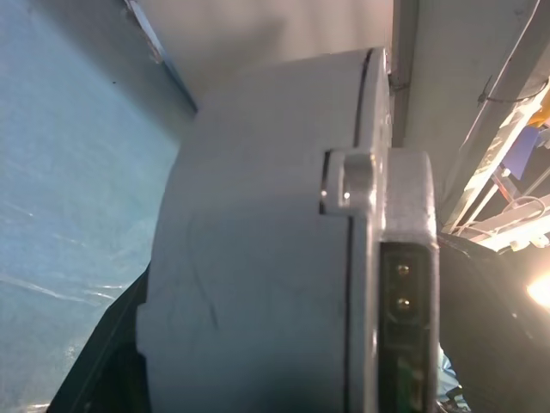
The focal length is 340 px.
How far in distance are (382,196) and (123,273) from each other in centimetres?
24.2

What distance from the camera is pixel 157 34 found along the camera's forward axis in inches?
23.71

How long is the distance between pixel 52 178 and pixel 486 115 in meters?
0.423

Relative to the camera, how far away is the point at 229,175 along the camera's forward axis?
0.060 m

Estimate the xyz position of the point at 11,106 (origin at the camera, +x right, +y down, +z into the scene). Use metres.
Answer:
(-0.178, -0.070, 0.221)

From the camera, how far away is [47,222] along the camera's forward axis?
0.671ft

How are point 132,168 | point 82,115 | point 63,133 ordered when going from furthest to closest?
point 132,168 > point 82,115 > point 63,133

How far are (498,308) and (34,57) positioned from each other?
1.148 feet

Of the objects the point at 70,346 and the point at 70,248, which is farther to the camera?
the point at 70,248

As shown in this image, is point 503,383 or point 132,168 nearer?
point 503,383

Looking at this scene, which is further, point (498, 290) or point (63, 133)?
point (63, 133)

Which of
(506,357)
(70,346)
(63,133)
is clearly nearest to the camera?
(506,357)

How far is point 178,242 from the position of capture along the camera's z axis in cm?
6.0

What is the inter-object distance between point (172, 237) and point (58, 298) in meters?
0.170

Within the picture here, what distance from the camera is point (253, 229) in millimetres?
56

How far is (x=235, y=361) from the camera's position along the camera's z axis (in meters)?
0.055

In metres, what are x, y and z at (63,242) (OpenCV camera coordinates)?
(-0.135, 0.020, 0.210)

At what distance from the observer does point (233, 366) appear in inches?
2.17

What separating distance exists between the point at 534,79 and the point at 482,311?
1.104 ft

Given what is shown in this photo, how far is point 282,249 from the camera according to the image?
0.180 ft

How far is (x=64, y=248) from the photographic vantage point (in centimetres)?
20.8

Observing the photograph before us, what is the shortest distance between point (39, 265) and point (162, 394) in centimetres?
16.8

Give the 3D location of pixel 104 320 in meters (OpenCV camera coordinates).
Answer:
(-0.034, 0.022, 0.065)
